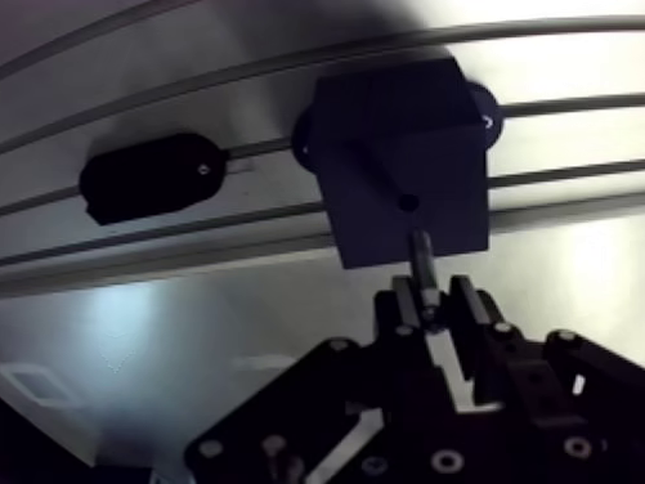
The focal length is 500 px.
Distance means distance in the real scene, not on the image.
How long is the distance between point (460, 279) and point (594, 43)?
16.6 cm

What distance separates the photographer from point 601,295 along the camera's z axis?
0.345 m

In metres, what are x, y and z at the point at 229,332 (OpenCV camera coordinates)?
(-0.077, 0.075, 0.400)

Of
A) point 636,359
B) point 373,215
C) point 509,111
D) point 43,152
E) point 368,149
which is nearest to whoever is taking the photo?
point 368,149

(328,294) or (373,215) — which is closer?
(373,215)

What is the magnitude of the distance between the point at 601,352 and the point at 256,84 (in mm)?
213

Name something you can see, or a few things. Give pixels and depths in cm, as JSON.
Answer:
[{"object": "dark blue block", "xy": [399, 161], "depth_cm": 20.5}]

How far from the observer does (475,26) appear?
0.231 meters

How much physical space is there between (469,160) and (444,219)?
34 mm

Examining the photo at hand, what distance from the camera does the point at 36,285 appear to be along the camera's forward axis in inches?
14.85

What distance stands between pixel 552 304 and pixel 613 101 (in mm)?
171

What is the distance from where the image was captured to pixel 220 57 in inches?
9.69

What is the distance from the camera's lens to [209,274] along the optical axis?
351mm

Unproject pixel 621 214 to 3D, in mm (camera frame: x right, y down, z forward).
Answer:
(201, -19, 290)

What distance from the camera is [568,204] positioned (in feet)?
0.982

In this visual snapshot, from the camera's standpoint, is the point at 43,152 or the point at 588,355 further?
the point at 43,152

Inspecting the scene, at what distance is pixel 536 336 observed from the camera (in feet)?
1.253

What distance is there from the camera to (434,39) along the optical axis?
23.7 centimetres
